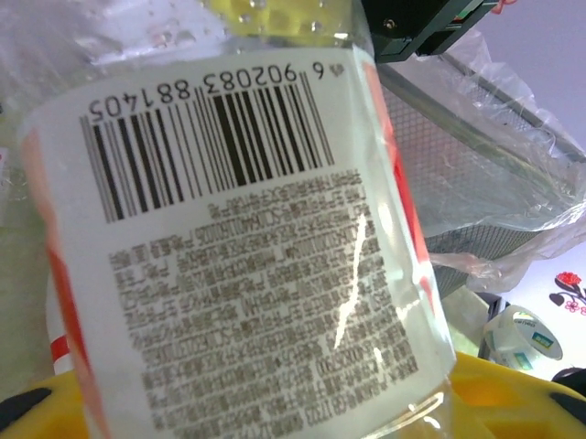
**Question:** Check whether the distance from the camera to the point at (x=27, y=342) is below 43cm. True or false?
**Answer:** true

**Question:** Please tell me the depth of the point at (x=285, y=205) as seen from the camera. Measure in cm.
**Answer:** 5.8cm

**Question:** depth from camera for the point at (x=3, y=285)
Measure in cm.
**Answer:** 28.8cm

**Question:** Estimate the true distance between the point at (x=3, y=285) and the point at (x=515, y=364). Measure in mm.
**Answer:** 615mm

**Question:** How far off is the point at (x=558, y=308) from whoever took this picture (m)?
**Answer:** 0.615m

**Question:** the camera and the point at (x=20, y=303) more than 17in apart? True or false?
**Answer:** false

